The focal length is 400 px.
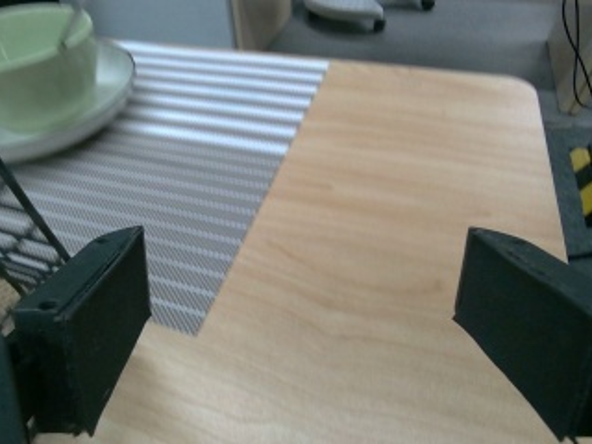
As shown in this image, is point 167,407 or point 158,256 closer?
point 167,407

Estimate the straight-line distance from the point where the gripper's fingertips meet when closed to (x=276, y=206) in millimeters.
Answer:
149

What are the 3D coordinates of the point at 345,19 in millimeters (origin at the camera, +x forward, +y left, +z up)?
(1779, -213, 891)

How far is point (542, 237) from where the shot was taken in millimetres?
240

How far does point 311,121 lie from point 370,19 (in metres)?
1.677

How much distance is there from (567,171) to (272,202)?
117.0 centimetres

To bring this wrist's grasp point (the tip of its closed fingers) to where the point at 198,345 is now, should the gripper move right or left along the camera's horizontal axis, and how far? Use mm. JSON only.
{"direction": "left", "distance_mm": 49}

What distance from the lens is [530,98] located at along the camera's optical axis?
0.340 m

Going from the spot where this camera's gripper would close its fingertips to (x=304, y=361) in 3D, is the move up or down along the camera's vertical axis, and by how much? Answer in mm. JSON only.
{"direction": "down", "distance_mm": 60}

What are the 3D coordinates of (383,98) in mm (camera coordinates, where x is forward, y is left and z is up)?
(345, -73, 104)

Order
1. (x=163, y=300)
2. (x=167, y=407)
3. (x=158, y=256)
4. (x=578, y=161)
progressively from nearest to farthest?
(x=167, y=407)
(x=163, y=300)
(x=158, y=256)
(x=578, y=161)

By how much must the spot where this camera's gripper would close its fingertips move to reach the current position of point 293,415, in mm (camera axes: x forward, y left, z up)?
(62, 2, -78)

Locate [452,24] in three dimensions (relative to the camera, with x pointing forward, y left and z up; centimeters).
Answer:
(180.6, -68.2, 86.5)

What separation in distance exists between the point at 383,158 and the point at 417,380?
0.517 ft

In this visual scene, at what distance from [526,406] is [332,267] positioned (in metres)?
0.107

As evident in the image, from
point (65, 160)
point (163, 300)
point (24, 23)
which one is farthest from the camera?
point (24, 23)

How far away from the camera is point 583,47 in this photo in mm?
1209

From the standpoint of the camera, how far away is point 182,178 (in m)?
0.281

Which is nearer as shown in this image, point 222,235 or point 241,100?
point 222,235

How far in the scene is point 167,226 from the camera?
0.250 meters

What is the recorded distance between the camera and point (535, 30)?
68.44 inches

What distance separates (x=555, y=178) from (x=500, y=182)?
102.7cm

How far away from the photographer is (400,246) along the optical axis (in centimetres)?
23.6

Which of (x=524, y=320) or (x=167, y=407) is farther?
(x=167, y=407)

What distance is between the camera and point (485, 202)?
25.9 cm

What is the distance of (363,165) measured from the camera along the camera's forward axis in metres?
0.286

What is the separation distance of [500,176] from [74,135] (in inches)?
11.86
